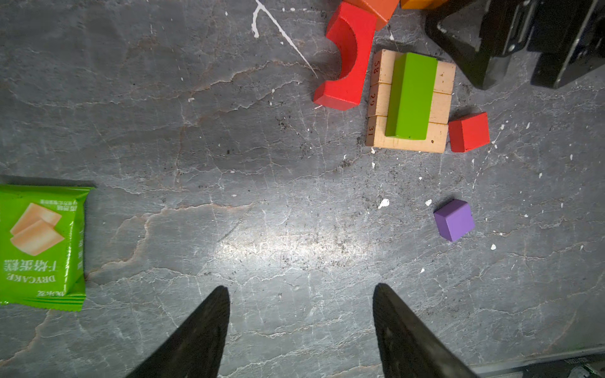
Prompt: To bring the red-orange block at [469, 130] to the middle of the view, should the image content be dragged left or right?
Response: left

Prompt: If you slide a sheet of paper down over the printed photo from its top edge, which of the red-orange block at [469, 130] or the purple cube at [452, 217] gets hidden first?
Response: the red-orange block

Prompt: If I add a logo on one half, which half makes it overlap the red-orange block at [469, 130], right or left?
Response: right

